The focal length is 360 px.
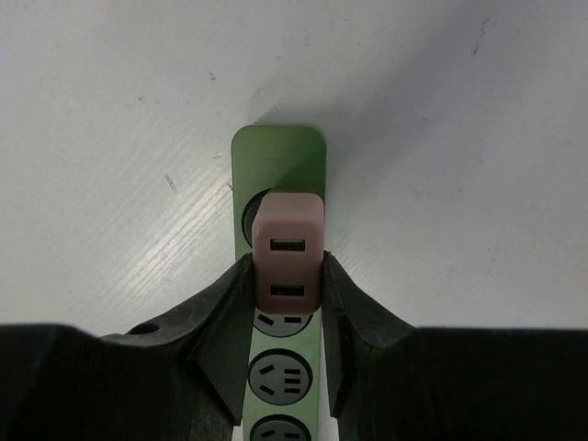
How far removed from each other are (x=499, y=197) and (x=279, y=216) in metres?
0.134

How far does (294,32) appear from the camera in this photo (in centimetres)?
18.0

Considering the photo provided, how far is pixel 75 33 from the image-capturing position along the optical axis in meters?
0.184

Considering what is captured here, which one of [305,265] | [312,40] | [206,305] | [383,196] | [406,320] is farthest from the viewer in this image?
[406,320]

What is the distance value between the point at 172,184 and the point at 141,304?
3.20 inches

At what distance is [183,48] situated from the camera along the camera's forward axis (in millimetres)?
184

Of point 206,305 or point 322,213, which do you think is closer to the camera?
point 206,305

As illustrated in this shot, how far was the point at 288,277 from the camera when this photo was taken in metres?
0.137

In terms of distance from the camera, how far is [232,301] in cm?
9.5

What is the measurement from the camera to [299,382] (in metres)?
0.200

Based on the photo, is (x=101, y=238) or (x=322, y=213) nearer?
(x=322, y=213)

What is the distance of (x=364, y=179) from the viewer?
19.8 centimetres

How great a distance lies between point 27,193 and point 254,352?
0.161 m

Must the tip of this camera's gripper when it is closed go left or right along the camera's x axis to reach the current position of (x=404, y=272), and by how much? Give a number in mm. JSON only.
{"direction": "right", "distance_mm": 66}

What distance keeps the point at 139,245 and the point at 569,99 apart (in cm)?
24.9

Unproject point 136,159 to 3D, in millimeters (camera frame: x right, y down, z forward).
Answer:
(-92, -33, 200)

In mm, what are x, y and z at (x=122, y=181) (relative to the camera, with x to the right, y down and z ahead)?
(-102, -21, 204)

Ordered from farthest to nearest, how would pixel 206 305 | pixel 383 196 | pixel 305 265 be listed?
pixel 383 196
pixel 305 265
pixel 206 305

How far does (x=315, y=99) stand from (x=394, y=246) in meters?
0.093

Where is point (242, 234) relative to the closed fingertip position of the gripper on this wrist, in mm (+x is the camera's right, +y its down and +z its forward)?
(-24, -10, 31)

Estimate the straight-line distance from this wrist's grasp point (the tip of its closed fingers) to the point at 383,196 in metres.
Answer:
0.079

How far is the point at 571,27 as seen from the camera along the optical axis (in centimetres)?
17.4

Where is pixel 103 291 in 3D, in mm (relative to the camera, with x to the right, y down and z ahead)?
(-124, 46, 224)

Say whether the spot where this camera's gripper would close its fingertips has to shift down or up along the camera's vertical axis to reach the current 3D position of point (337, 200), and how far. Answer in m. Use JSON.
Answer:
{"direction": "up", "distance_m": 0.028}

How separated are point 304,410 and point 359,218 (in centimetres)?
11.5

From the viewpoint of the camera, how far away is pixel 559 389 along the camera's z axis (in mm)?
30

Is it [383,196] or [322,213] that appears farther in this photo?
[383,196]
